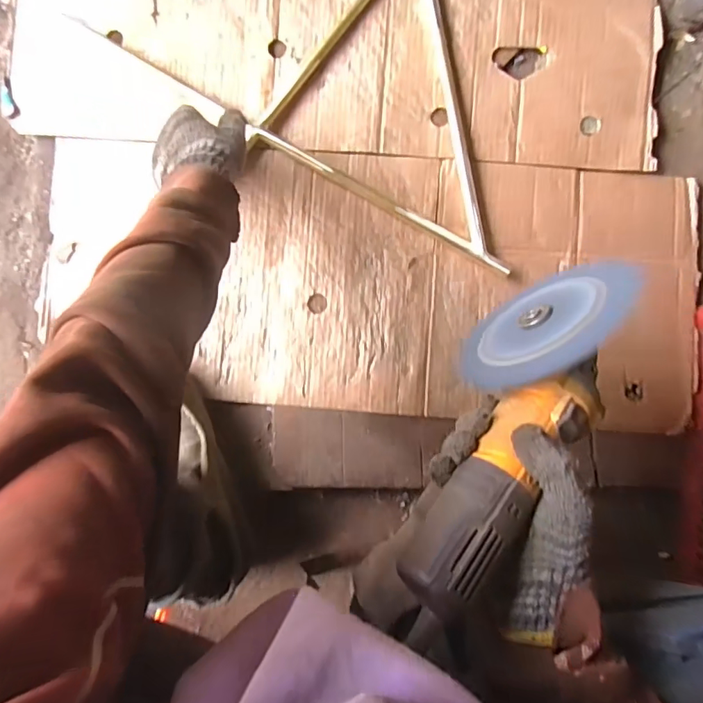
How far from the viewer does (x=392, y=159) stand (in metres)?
0.580

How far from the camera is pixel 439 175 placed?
23.11 inches

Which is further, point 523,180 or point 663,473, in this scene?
point 663,473

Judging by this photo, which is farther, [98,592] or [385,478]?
[385,478]

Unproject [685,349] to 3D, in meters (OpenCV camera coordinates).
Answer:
(0.413, -0.007, 0.619)

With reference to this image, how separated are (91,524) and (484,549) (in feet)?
0.844

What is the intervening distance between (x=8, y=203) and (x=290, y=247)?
0.400 meters

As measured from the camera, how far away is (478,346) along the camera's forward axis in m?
0.462

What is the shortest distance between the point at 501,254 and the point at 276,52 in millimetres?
394

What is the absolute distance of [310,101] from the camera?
1.860ft

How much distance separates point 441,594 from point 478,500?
0.067 metres

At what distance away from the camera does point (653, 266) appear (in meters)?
0.617

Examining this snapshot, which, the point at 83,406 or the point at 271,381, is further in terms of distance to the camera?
the point at 271,381

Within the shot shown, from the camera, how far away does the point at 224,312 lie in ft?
1.923

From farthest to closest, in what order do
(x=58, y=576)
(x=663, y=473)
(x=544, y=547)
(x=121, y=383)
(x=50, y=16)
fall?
(x=663, y=473)
(x=50, y=16)
(x=544, y=547)
(x=121, y=383)
(x=58, y=576)

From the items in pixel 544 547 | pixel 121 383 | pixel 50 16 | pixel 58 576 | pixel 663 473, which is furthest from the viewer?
pixel 663 473

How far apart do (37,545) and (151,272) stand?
0.575ft

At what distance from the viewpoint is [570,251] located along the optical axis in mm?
608

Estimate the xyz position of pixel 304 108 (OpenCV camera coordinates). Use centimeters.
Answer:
(-6.2, -31.9, 56.8)

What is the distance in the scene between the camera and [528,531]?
14.32 inches

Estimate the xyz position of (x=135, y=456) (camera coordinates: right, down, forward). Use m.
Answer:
(-0.104, 0.050, 0.216)

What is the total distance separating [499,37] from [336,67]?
0.687ft

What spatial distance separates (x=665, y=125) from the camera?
61.2 centimetres
